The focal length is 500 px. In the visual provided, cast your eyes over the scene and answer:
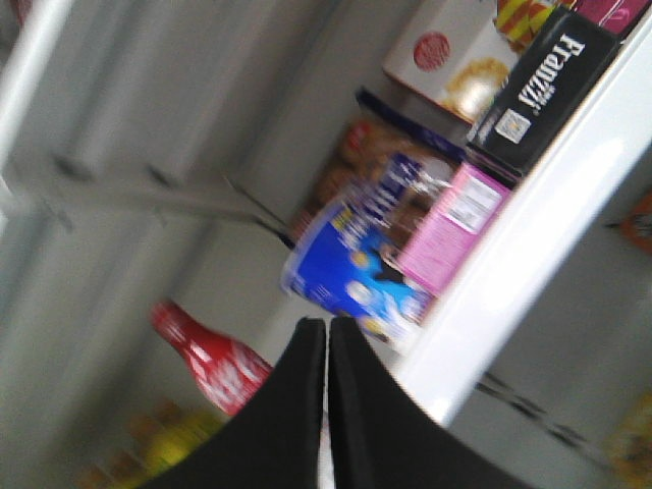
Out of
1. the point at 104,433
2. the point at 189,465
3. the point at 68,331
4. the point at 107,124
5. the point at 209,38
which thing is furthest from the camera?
the point at 104,433

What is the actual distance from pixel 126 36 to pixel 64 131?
81 mm

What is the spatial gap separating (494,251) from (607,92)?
0.08 meters

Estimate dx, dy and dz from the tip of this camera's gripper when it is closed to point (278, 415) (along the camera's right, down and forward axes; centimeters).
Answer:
(-0.7, -0.2, -4.4)

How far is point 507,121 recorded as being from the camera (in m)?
0.27

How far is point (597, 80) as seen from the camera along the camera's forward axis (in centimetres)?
25.6

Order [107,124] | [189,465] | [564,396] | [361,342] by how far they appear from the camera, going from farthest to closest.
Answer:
[564,396], [107,124], [361,342], [189,465]

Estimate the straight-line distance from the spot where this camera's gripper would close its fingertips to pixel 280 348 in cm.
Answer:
59.0

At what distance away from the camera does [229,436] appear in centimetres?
7.0

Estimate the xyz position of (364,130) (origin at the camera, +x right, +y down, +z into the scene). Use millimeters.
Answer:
(44, -114, 585)

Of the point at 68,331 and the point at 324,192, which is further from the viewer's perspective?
the point at 324,192

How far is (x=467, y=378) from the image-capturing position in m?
0.24

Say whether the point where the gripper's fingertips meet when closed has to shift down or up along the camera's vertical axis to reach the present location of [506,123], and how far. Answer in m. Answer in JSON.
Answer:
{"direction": "up", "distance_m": 0.087}

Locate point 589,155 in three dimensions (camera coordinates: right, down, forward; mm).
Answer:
(115, -32, 222)

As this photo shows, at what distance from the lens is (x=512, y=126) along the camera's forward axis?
0.27 meters

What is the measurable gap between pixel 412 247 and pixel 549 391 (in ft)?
1.24

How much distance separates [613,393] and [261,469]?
53.8 centimetres

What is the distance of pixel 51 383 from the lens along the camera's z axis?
22.89 inches

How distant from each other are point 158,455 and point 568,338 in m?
0.51

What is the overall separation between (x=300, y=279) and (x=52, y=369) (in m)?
0.34

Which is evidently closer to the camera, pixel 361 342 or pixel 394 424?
pixel 394 424

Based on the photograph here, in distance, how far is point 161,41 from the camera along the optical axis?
0.39 metres

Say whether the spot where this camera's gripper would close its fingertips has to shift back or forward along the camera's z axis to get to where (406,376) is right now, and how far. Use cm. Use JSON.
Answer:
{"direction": "forward", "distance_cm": 12.9}

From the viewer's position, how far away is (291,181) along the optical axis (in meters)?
0.69

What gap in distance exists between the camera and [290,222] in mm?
680

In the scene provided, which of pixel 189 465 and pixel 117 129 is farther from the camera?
pixel 117 129

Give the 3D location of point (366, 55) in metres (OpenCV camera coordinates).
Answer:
(0.051, -0.220, 0.639)
